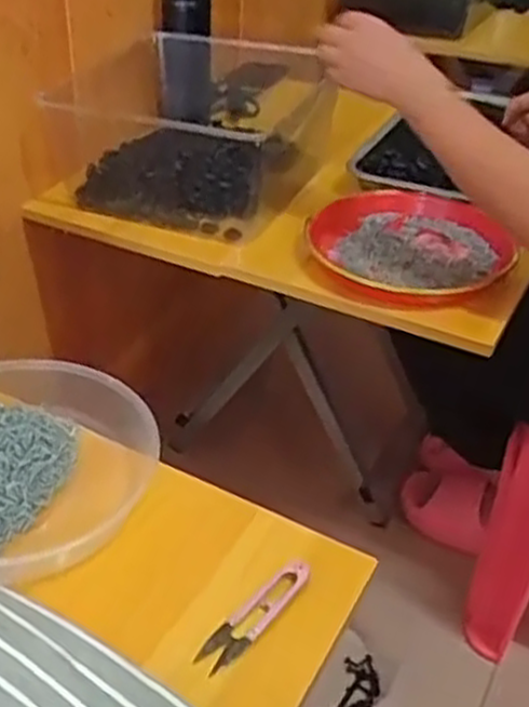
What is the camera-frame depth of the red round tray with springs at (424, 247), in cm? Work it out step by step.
Edges: (305, 229), (514, 265)
Physical size across the view ≈ 23.2 cm
Size in pixels = √((514 − 305)² + (265 − 229)²) = 212 px
Focal length ≈ 830 px
Distance from the camera = focal length × physical size / size in pixels = 830 × 23.2 / 212 = 90.8 cm
